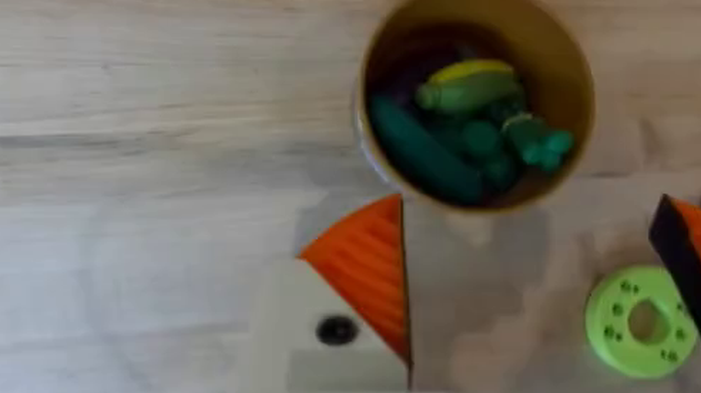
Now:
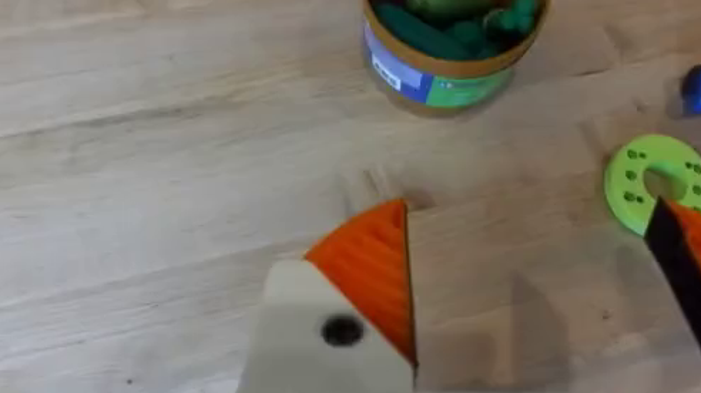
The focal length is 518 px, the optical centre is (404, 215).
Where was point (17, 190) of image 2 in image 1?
out of view
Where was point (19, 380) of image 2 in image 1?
out of view
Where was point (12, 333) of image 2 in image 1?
out of view
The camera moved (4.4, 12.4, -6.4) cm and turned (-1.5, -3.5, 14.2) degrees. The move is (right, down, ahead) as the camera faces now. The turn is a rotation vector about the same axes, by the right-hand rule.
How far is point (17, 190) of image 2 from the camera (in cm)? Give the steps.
Match in image 1: out of view, so can't triangulate
Estimated depth ≈ 31.0 cm
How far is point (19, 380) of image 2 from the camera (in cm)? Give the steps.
Match in image 1: out of view, so can't triangulate
Estimated depth ≈ 28.3 cm
